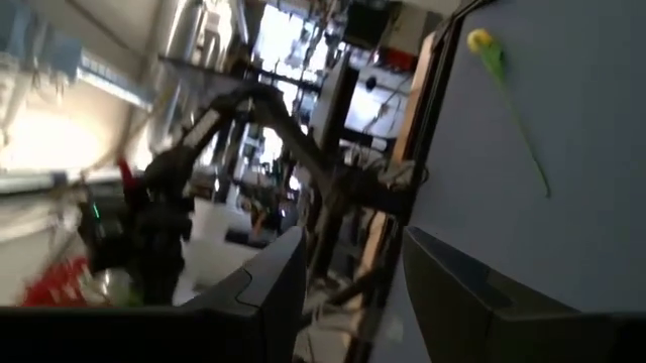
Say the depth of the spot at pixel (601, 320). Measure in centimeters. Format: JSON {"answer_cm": 3.9}
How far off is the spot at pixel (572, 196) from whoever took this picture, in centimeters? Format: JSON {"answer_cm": 30.6}
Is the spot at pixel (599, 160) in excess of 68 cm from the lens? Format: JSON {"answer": false}
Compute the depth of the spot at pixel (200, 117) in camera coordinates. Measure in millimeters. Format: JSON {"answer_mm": 634}
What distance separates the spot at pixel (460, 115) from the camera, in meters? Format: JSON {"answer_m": 0.534}
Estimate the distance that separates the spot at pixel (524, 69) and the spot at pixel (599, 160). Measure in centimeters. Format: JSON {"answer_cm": 17.8}
